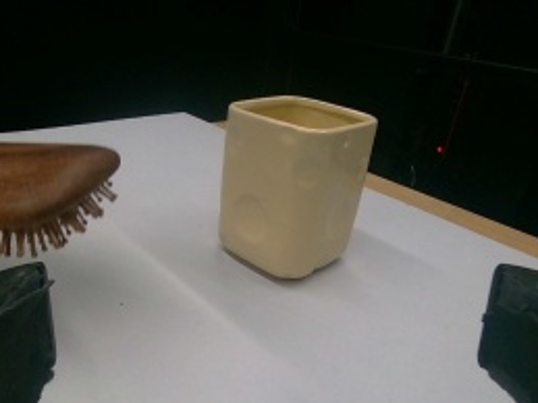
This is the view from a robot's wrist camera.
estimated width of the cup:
9.6 cm.
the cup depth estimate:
26.5 cm.
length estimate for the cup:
13.5 cm.
